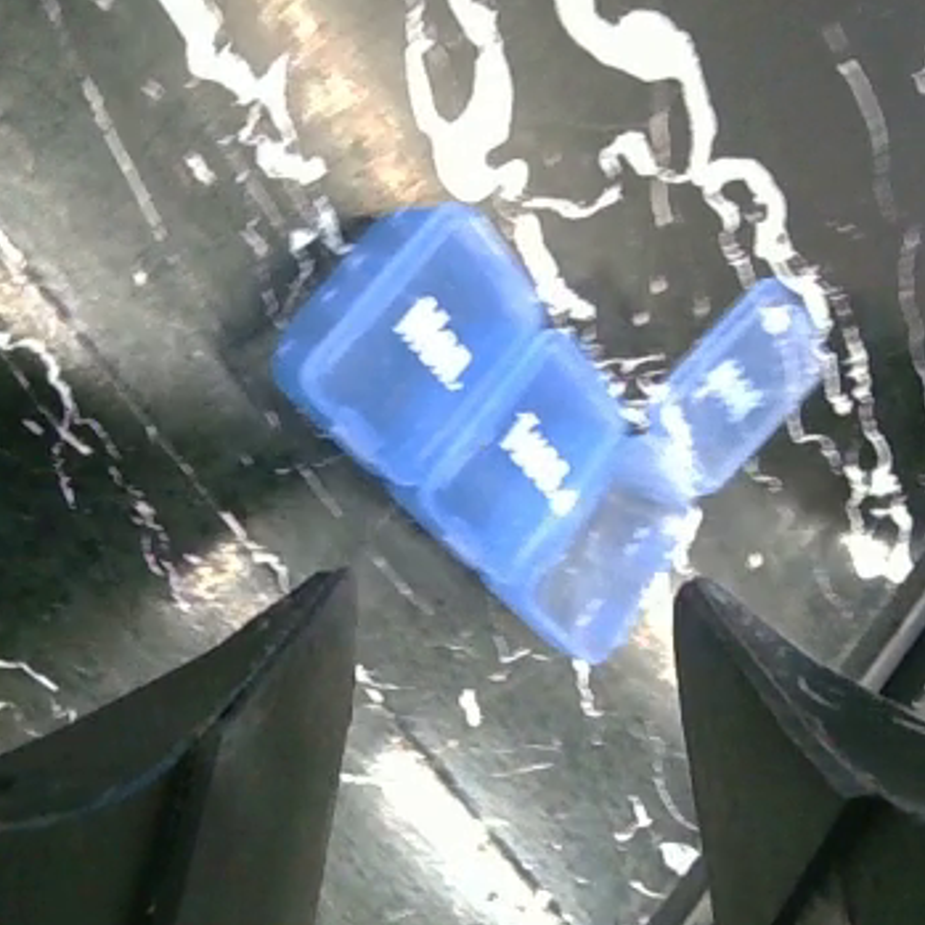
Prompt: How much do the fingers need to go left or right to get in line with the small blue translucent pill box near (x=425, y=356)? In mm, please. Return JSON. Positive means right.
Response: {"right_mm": -14}

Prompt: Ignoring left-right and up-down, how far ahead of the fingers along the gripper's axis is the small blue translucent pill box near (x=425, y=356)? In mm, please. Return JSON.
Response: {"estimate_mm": 33}

